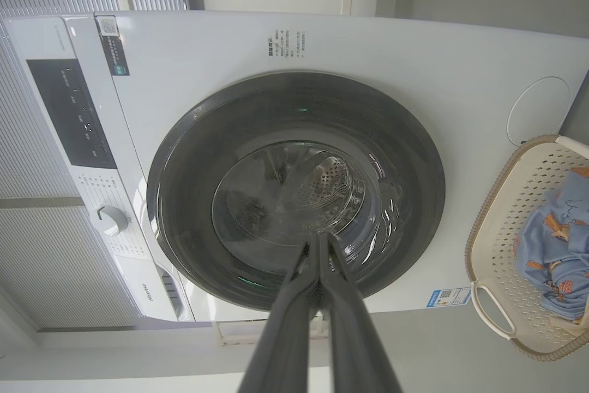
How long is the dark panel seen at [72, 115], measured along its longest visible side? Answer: 14.6 cm
